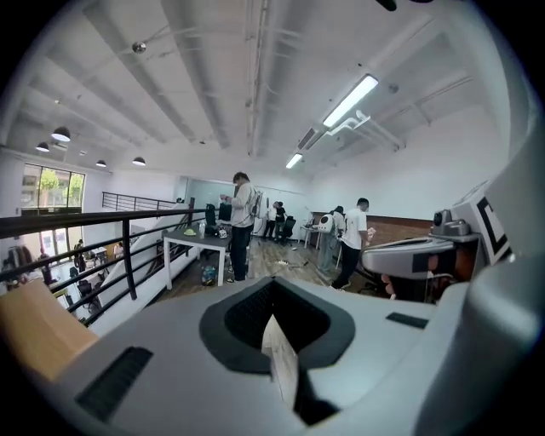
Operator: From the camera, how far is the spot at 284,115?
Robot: 102.4 in
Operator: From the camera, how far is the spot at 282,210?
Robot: 204.9 in
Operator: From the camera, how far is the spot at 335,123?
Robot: 72.3 in
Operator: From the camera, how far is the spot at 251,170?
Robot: 203.3 in
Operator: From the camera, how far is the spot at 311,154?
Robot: 129.6 in
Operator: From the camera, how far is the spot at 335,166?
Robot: 157.5 in
